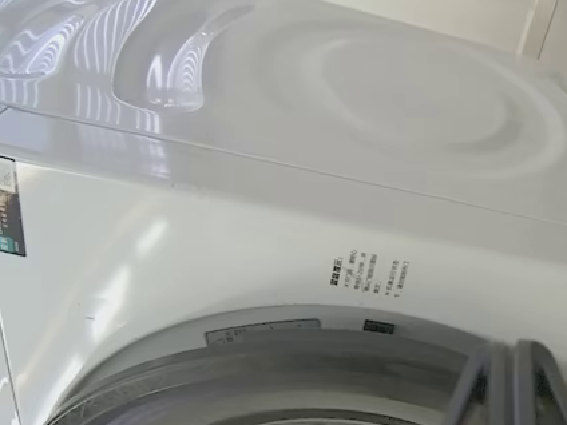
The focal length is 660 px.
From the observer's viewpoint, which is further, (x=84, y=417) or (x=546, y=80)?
(x=546, y=80)

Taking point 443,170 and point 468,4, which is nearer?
point 443,170

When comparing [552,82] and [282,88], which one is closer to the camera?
[282,88]

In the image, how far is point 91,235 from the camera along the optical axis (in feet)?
1.581

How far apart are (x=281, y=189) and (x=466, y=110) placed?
0.259 metres

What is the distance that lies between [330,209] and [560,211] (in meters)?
0.181

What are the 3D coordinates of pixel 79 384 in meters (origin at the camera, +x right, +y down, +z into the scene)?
(-0.143, 0.125, 0.520)

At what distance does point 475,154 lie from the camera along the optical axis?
55.2cm

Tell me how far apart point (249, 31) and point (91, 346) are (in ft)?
1.168

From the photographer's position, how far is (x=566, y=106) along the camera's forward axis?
27.68 inches

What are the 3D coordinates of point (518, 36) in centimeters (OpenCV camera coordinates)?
(47.8, -37.5, 135.3)

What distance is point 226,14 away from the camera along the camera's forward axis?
2.468ft

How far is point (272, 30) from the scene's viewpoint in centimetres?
74.1

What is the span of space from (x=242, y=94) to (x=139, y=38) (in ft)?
0.393

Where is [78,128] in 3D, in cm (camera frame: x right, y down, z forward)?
(-12.8, -5.2, 50.0)

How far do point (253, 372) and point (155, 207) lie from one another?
12.2 cm

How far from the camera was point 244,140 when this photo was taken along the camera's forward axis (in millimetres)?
517

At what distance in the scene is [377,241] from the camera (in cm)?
44.2

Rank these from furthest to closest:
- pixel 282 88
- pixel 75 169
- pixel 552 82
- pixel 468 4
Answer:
1. pixel 468 4
2. pixel 552 82
3. pixel 282 88
4. pixel 75 169

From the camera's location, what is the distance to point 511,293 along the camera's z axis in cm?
43.9

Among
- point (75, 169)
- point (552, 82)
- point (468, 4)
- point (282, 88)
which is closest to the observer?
point (75, 169)

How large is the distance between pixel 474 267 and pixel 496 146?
0.583 ft

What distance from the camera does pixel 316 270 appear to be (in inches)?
18.23
